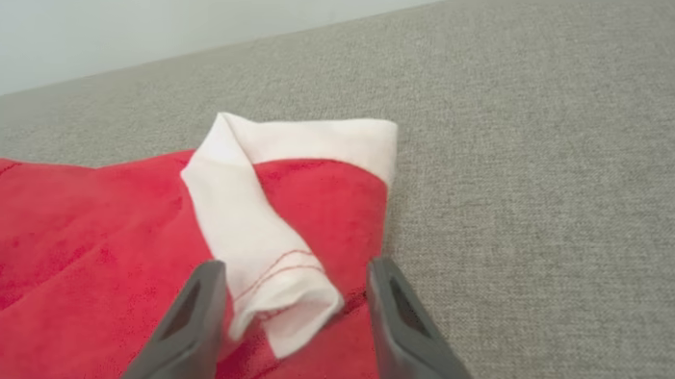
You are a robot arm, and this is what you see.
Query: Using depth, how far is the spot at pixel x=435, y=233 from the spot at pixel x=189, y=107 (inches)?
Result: ~7.3 inches
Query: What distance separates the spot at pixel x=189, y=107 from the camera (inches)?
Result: ~11.3 inches
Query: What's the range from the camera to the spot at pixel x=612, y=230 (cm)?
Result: ~15.3 centimeters
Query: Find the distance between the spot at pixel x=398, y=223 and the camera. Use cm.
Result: ~17.6 centimeters
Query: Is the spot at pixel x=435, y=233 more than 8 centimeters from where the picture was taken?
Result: Yes
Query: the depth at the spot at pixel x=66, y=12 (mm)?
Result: ~526 millimeters
